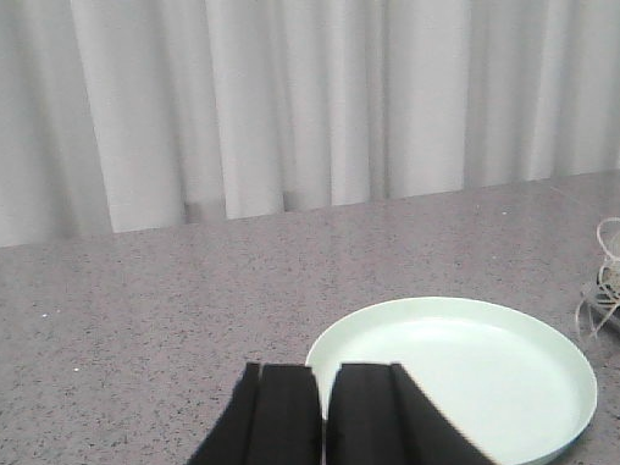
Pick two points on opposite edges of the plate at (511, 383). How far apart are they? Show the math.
Physical size ≈ 18.3 cm
Edge pixels: (321, 334), (593, 414)
Size in the image = √((593 − 321)² + (414 − 334)²) = 284 px
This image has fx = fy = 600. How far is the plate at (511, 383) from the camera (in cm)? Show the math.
Depth = focal length × physical size ÷ size in the image = 600 × 18.3 ÷ 284 = 38.7 cm
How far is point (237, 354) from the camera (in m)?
0.455
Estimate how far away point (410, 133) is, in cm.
74.6
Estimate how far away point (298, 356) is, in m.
0.448
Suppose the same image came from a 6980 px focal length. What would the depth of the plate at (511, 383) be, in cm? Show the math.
Depth = focal length × physical size ÷ size in the image = 6980 × 18.3 ÷ 284 = 449.8 cm
